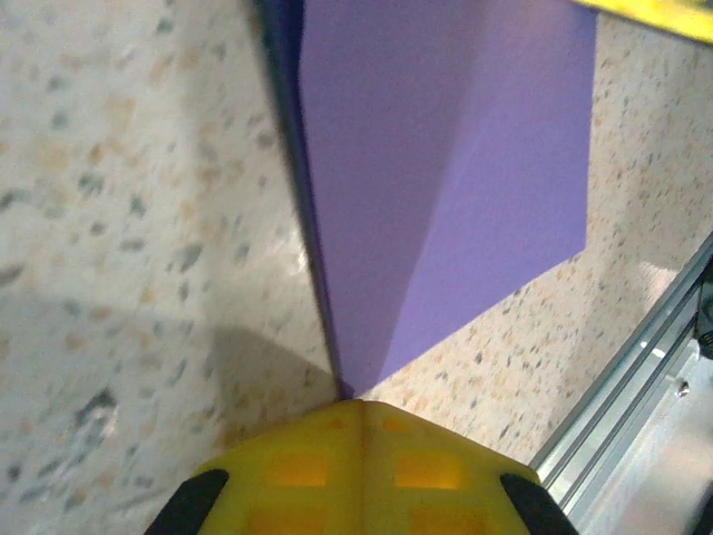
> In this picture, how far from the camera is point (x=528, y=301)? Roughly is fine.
5 in
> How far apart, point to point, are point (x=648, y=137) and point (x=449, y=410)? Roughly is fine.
5 in
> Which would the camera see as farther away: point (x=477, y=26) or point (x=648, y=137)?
Point (x=648, y=137)
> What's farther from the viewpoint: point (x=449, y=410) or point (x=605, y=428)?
Point (x=605, y=428)
